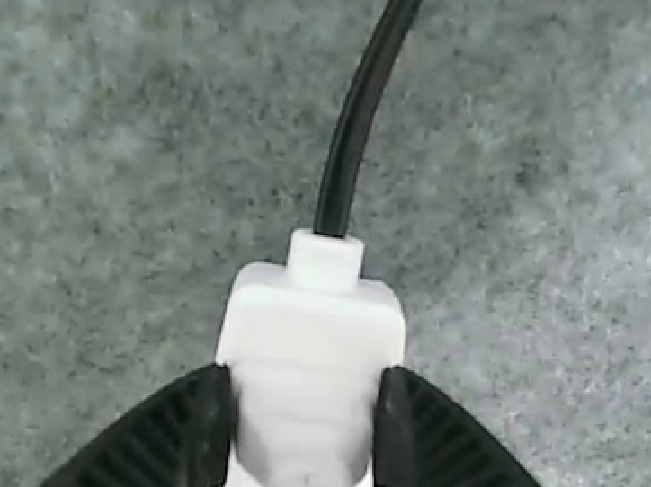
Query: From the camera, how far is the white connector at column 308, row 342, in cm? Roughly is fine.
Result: roughly 12 centimetres
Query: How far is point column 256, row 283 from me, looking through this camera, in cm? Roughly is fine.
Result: roughly 12 centimetres
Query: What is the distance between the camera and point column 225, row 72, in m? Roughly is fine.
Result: roughly 0.12 metres
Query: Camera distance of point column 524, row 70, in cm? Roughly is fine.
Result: roughly 13 centimetres
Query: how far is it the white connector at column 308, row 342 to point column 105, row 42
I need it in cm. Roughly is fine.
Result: roughly 5 centimetres
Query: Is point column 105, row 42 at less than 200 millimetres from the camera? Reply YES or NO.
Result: YES
